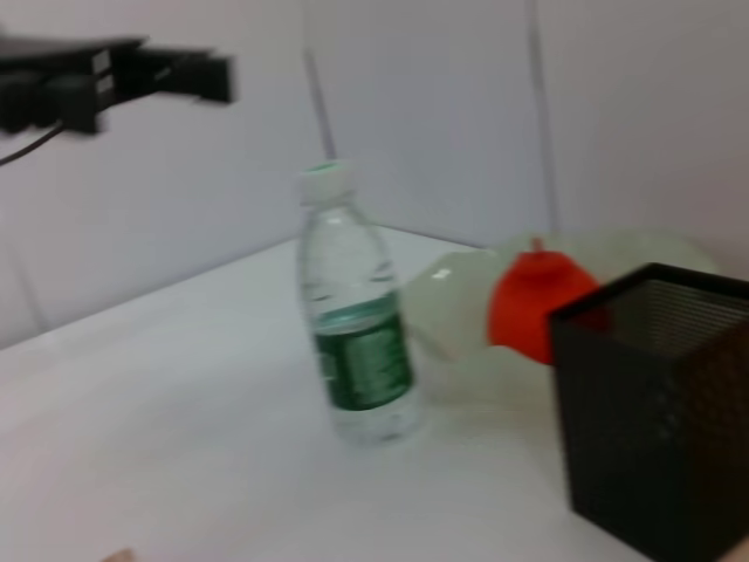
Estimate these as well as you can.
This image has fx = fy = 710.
Query: How far should the jaws open to grab the bottle located at column 346, row 278?
Result: 0.056 m.
Query: What depth does the camera see the bottle located at column 346, row 278 at?
Result: 0.417 m.
Query: How far does the camera sit from the pen holder located at column 651, row 350?
Result: 0.274 m.
